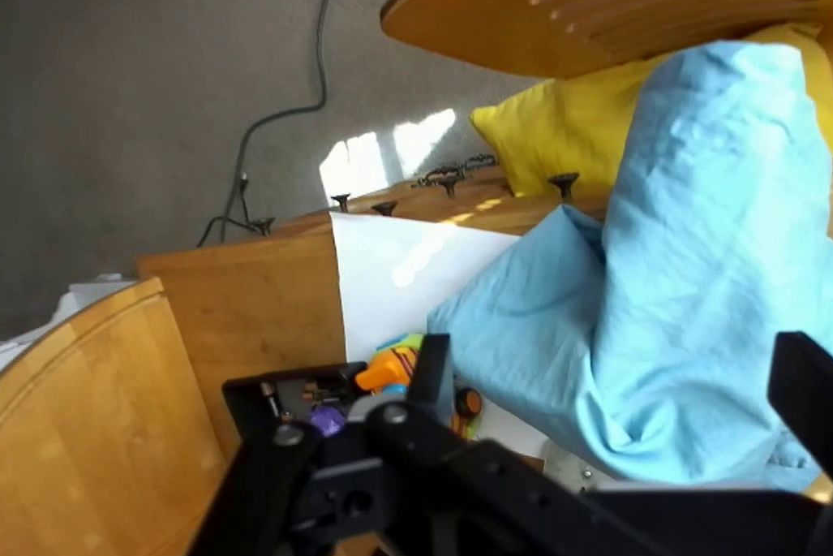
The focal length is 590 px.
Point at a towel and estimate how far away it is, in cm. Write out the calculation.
Pixel: (616, 321)
Opposite edges: (572, 450), (831, 169)
Size in pixels = sqrt((831 - 572)^2 + (450 - 169)^2) = 382 px
True size ≈ 21.0 cm
Distance from the camera = focal length * true size / size in pixels = 590 * 21.0 / 382 = 32.4 cm
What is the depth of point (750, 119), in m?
0.302
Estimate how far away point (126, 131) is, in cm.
168.0
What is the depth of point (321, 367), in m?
0.612
